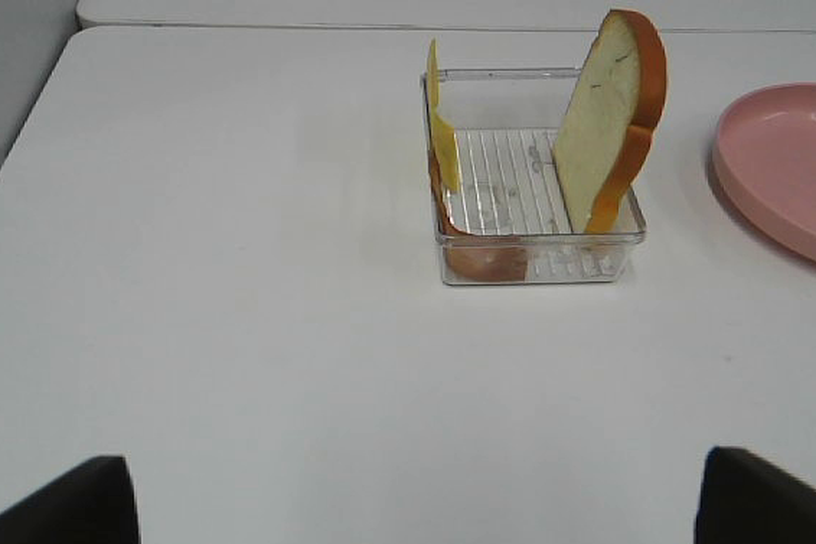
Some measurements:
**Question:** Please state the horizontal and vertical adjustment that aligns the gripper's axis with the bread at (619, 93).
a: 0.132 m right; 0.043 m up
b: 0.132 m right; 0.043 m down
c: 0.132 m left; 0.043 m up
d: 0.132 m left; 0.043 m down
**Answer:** a

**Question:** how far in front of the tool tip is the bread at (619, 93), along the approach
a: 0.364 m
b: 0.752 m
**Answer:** a

